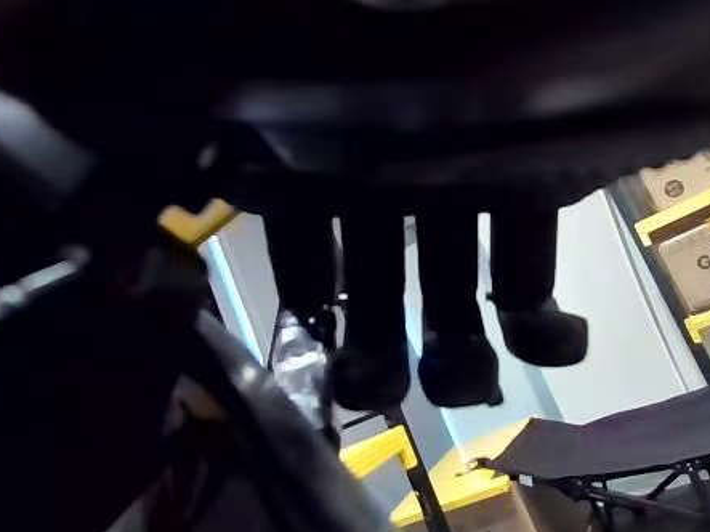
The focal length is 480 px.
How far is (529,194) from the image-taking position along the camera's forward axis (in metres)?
0.075

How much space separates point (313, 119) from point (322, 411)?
5.3 centimetres

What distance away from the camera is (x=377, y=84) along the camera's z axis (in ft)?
0.165

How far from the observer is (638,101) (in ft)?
0.168

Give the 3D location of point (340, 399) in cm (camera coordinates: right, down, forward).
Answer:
(-0.3, 2.8, 9.8)

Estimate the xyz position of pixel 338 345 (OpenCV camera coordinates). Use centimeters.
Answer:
(-0.3, 1.8, 10.6)

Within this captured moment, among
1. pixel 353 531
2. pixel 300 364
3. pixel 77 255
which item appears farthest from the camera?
pixel 300 364

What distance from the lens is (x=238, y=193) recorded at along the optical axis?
72 millimetres

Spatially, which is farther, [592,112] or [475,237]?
[475,237]

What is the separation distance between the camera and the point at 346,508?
6.8cm

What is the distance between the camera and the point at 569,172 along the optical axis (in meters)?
0.061

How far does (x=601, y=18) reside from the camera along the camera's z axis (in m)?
0.046

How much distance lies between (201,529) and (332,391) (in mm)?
36

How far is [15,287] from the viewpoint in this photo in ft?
0.146

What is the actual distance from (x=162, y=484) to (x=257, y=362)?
0.067ft

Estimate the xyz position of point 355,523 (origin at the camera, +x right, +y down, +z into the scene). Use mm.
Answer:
(0, 39, 70)

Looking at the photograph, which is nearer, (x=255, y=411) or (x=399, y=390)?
(x=255, y=411)

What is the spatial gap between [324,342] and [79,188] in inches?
2.32

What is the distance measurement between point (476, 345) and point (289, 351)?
45 millimetres

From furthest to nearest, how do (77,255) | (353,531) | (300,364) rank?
(300,364)
(353,531)
(77,255)

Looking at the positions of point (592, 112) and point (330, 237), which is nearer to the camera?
point (592, 112)

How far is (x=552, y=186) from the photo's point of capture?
0.225 ft

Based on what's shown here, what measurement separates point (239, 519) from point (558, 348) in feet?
0.268
